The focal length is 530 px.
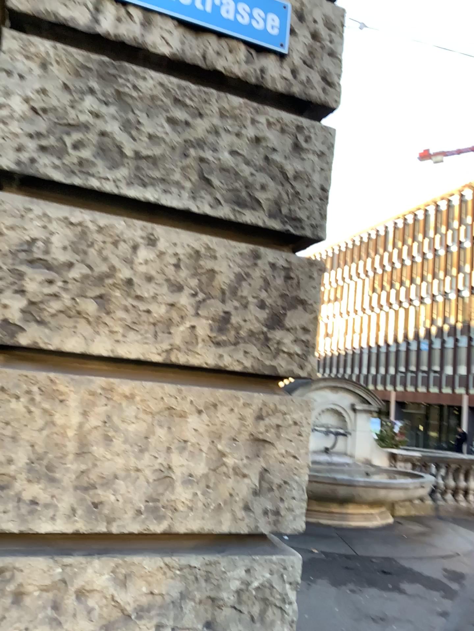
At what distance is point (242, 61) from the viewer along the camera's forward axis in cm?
187

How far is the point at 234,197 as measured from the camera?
1.81m

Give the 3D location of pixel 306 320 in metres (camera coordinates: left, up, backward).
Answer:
(-0.25, -0.04, -1.86)

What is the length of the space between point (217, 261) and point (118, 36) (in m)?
0.81

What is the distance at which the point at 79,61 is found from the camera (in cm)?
168

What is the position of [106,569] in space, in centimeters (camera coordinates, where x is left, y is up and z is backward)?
(38, -76, -153)

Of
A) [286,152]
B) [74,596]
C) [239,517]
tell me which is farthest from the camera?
[286,152]

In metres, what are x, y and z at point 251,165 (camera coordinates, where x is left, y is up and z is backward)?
(-0.06, 0.51, -1.85)

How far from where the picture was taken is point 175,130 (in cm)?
176

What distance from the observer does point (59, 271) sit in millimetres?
1578

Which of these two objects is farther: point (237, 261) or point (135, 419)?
point (237, 261)

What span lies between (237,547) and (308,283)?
0.91m

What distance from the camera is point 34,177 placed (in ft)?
5.33

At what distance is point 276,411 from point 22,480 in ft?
2.63

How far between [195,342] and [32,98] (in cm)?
90

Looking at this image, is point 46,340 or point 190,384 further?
point 190,384

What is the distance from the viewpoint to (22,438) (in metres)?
1.49

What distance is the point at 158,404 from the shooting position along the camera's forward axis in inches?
64.1

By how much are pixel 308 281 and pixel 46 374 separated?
922 mm

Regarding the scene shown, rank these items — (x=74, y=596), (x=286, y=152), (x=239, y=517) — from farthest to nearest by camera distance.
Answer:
(x=286, y=152) > (x=239, y=517) > (x=74, y=596)

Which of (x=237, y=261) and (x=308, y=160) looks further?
(x=308, y=160)

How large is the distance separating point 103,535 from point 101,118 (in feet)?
4.22

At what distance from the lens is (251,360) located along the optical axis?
1.75m
